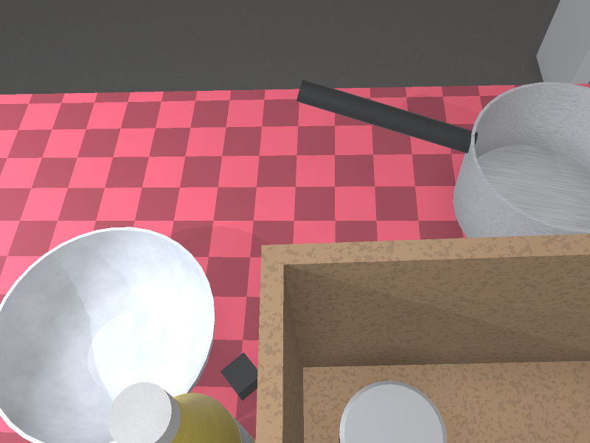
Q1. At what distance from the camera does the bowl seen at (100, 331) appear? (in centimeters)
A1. Somewhere near 50.4 centimetres.

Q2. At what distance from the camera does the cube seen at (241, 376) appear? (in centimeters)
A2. Somewhere near 45.2 centimetres.

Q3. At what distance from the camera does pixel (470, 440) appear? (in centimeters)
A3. Somewhere near 43.5 centimetres.

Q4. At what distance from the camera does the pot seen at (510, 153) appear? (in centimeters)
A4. Somewhere near 58.0 centimetres.

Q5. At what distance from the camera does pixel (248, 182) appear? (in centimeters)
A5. Somewhere near 58.7 centimetres.

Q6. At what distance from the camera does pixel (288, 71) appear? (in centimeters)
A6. Somewhere near 182.4 centimetres.

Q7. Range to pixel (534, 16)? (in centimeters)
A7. I'd say 188.5 centimetres.

